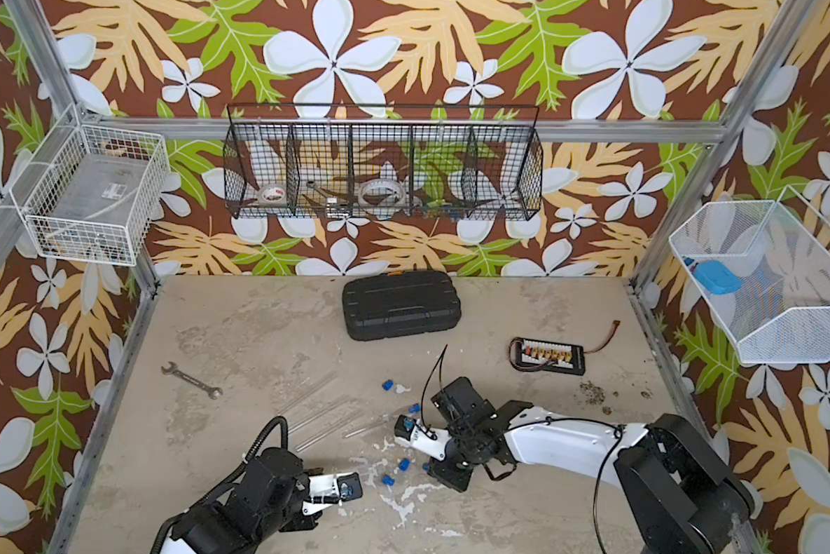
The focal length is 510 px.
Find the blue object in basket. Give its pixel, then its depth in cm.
(718, 278), 87.2 cm
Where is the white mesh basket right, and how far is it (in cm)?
(787, 291), 82.6 cm
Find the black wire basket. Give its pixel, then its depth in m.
(319, 162), 1.018 m
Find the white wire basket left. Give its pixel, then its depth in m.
(91, 190), 0.870 m
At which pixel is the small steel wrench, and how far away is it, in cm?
(171, 368), 107.6 cm
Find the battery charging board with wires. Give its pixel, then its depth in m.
(527, 353), 1.079 m
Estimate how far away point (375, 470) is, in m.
0.934
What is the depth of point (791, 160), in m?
0.820
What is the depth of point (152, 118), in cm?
93.6
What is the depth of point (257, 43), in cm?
84.7
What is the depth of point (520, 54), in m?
0.861
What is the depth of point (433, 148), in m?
0.962
